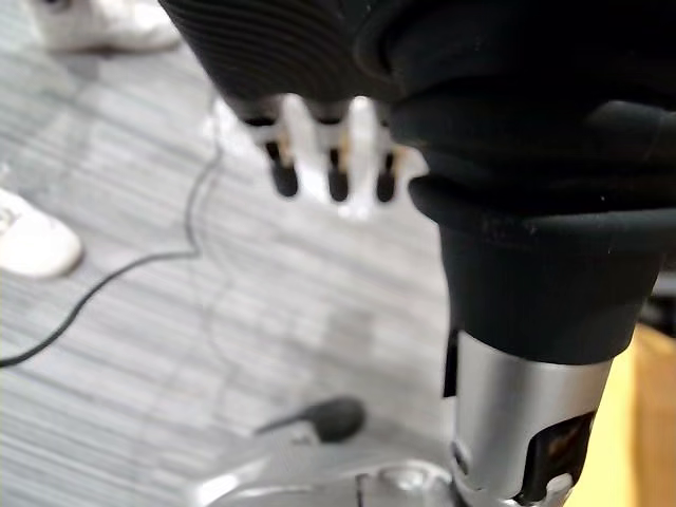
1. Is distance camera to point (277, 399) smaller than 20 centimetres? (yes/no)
No.
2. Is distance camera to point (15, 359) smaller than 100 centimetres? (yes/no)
Yes.
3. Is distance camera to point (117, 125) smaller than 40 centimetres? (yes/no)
No.
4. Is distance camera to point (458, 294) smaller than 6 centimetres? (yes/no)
No.
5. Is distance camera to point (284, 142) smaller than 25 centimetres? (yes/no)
Yes.
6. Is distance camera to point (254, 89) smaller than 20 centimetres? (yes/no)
Yes.
